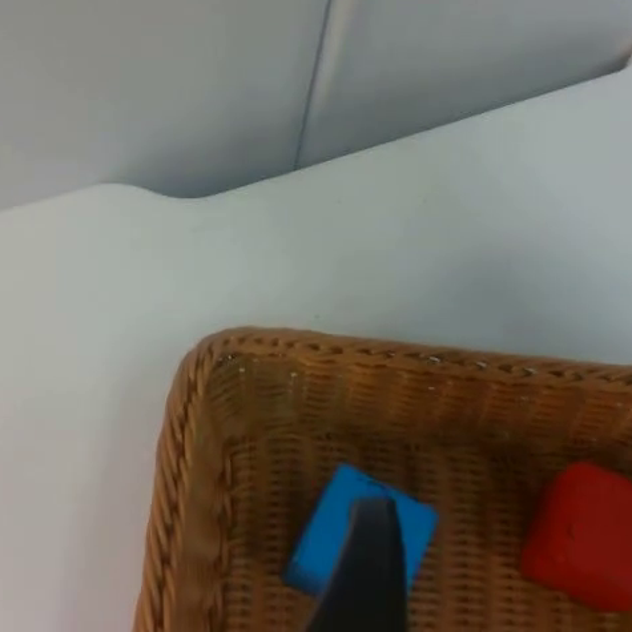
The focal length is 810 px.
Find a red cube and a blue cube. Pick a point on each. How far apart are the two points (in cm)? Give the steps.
Red cube: pixel (596, 544), depth ≈ 37.1 cm
Blue cube: pixel (309, 568), depth ≈ 34.6 cm
Difference in the image plane ≈ 12.9 cm
Depth difference = 37.1 - 34.6 = 2.5 cm
Straight-line distance = sqrt(difference in the image plane^2 + depth difference^2) = sqrt(12.9^2 + 2.5^2) = 13.1 cm
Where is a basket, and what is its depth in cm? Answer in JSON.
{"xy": [463, 429], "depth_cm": 43.1}
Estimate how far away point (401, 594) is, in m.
0.090
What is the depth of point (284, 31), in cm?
44.3
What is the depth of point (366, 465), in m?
0.424
